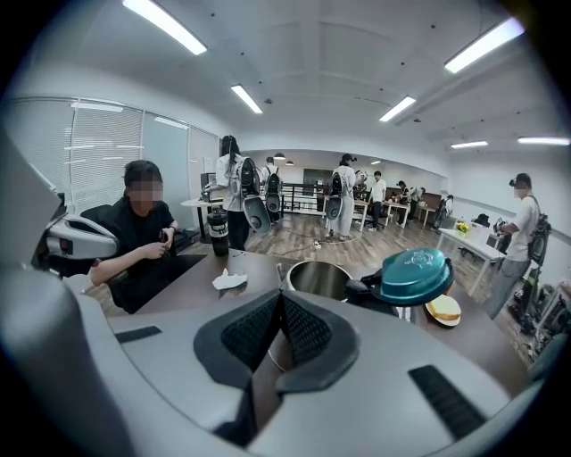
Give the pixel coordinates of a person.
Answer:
(135, 236)

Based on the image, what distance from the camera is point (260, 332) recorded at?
0.251ft

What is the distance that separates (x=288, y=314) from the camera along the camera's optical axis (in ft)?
0.301

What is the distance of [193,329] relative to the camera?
0.043 m

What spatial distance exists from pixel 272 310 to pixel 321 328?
4.4cm

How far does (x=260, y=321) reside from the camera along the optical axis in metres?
0.078

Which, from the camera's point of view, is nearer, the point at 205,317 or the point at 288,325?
the point at 205,317

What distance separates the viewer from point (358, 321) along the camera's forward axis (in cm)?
5.5

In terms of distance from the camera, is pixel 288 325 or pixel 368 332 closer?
pixel 368 332

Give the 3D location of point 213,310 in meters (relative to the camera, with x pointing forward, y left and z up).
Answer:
(0.063, 0.041, -0.045)

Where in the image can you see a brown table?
[183, 285]

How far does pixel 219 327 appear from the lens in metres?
0.051

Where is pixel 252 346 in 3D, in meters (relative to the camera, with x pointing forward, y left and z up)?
(0.067, 0.022, -0.074)

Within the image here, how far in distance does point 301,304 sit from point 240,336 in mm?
41

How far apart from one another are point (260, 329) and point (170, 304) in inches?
15.56

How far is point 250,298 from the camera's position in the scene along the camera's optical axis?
8.6 cm

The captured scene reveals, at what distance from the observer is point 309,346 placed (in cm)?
6.5

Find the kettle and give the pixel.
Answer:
(318, 278)

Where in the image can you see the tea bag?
(229,281)

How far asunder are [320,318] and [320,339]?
1.2cm
